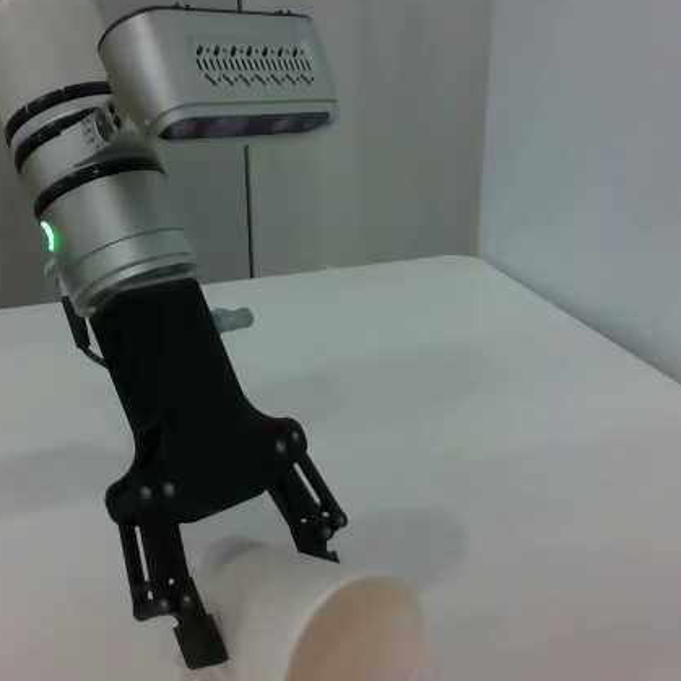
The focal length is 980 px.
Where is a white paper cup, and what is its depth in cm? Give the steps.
Pixel: (317, 605)
Edges: (217, 620), (417, 670)
Span in pixels = sqrt((417 - 217)**2 + (670 - 620)**2) = 206 px
Actual span ~ 8.7 cm
Depth = focal length * actual span / span in pixels = 980 * 8.7 / 206 = 41.4 cm
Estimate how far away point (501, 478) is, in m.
0.628
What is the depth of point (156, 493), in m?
0.380
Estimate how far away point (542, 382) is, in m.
0.756
